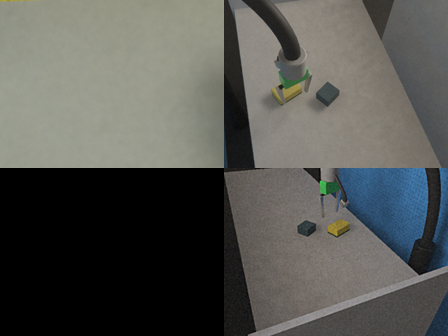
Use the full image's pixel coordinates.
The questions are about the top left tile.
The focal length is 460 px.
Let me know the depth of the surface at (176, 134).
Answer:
Around 7.2in.
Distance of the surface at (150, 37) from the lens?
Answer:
The camera is 6.2in from the surface at (150, 37).
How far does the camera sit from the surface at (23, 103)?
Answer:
6.9in.
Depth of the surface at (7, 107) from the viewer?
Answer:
The depth is 6.9in.
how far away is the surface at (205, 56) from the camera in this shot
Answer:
Close to 6.4in.
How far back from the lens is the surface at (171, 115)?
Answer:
Roughly 7.0in from the viewpoint.
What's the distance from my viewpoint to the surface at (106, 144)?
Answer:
7.3in or so.
